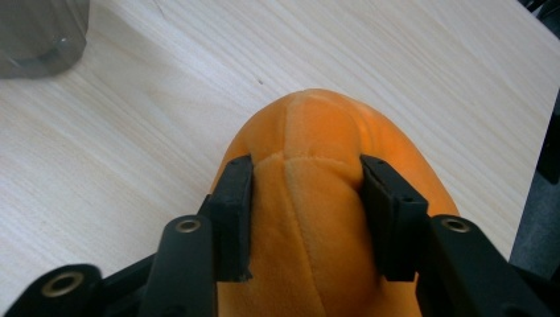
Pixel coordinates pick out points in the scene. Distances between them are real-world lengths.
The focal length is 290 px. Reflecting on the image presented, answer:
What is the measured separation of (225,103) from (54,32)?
0.317ft

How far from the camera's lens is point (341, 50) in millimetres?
239

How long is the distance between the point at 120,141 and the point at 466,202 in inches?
10.50

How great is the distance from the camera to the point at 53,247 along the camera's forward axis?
151 millimetres

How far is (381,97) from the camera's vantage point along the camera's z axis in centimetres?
24.0

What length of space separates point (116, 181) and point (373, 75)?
0.208 metres

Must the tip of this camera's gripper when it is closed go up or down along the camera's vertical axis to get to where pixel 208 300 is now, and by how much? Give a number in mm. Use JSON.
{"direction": "down", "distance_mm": 18}

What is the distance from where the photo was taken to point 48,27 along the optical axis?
136 millimetres

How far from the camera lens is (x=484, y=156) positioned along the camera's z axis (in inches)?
10.19

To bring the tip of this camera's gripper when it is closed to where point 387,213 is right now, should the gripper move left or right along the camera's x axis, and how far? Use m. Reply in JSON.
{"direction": "right", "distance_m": 0.020}

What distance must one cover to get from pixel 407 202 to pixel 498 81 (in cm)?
30.4

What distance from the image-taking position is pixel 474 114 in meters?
0.268

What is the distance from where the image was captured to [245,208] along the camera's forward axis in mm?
76

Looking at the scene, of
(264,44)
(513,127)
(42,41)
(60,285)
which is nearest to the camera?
(60,285)

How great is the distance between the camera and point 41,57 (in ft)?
0.496

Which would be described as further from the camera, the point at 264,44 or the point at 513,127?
the point at 513,127

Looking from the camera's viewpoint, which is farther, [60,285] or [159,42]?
[159,42]

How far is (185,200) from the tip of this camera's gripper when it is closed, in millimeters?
94

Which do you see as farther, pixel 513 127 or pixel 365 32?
pixel 513 127

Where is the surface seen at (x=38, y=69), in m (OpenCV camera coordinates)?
(-0.135, -0.050, 0.160)

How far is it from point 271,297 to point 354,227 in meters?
0.030

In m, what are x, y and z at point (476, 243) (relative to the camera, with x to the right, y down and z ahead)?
(0.044, 0.019, 0.063)

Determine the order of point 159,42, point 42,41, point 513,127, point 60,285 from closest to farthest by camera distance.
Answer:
point 60,285
point 42,41
point 159,42
point 513,127

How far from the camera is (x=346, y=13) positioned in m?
0.251

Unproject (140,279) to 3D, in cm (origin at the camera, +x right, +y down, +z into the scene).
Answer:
(-3.2, 2.8, 6.5)

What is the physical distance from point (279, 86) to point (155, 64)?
8.6 cm

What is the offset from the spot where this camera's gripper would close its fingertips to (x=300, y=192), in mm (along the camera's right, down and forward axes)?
(-3, 3, -29)
